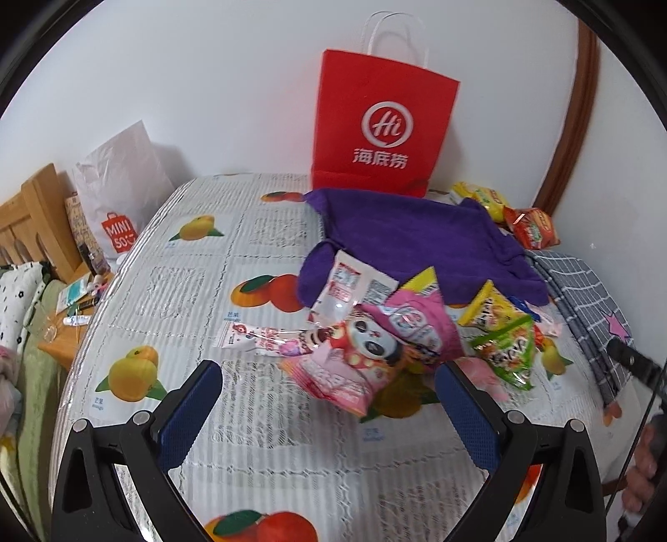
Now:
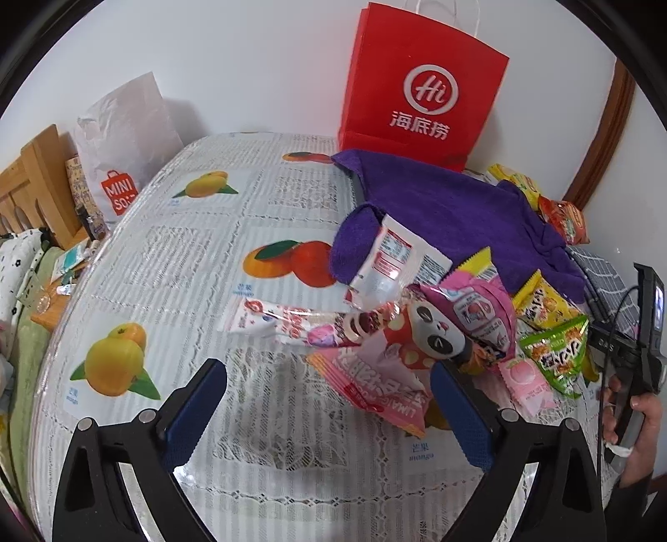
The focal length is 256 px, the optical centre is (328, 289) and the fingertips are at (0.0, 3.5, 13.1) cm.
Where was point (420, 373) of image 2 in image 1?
[363, 371]
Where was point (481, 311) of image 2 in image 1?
[413, 321]
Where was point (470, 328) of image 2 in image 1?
[405, 335]
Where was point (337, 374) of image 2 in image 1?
[301, 374]
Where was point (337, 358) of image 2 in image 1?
[299, 362]
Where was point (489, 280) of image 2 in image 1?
[427, 295]
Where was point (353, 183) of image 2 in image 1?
[322, 218]
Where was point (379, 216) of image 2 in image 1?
[336, 250]
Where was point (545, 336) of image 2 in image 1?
[492, 337]
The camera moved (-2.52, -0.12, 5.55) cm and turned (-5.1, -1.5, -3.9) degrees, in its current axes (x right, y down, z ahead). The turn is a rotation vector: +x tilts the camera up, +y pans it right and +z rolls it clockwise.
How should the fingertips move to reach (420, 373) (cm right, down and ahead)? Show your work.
Same point in image 1: (363, 371)
Lens distortion: too large to triangulate
Estimated depth ≈ 13.1 cm
Right of the camera ≈ 5.1 cm
Down from the camera ≈ 4.7 cm
Offset = (right, down, depth) - fingertips = (5.1, 4.7, 13.1) - (0.0, 3.5, 13.1) = (5.1, 1.2, 0.0) cm
Between the fingers? no
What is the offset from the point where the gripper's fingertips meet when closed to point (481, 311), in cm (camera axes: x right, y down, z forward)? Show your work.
Same point in image 1: (413, 321)
Lens distortion: too large to triangulate
Estimated depth ≈ 14.1 cm
Right of the camera ≈ 9.7 cm
Down from the camera ≈ 1.4 cm
Offset = (right, down, depth) - fingertips = (9.7, 1.4, 14.1) - (0.0, 3.5, 13.1) = (9.7, -2.1, 1.0) cm
Between the fingers? no
